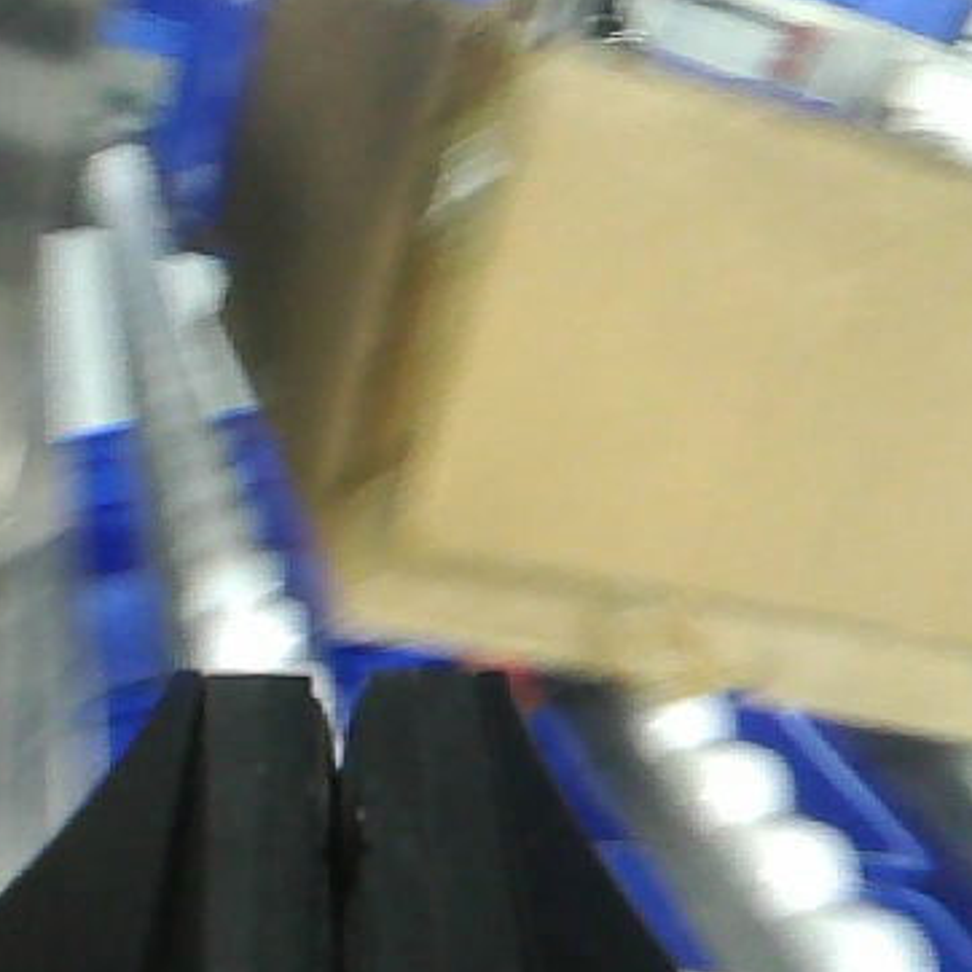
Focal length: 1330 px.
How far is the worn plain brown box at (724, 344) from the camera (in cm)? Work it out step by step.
True span ≈ 18.3 cm
Endpoints: (631, 676), (790, 113)
Span in the image = √((790 − 631)² + (676 − 113)²) = 585 px
Depth = focal length × true span ÷ span in the image = 1330 × 18.3 ÷ 585 = 41.6 cm
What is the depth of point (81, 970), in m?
0.07
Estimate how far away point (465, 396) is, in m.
0.39
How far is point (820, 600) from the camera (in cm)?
43.7
